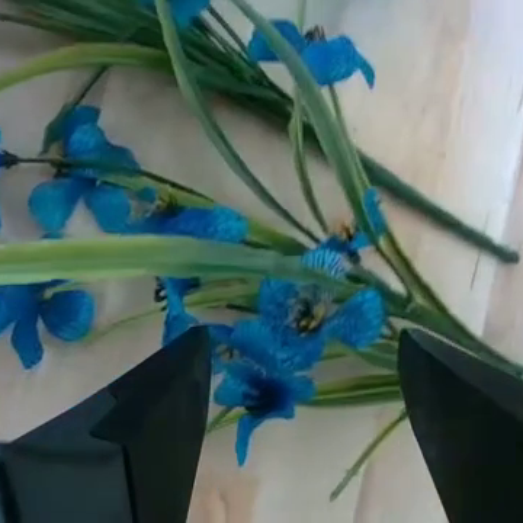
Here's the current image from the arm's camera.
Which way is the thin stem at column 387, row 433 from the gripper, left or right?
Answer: Right
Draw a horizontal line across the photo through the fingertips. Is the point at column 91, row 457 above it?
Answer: No
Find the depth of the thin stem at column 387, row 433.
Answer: ~21.5 centimetres
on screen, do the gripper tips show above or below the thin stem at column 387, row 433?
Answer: Above
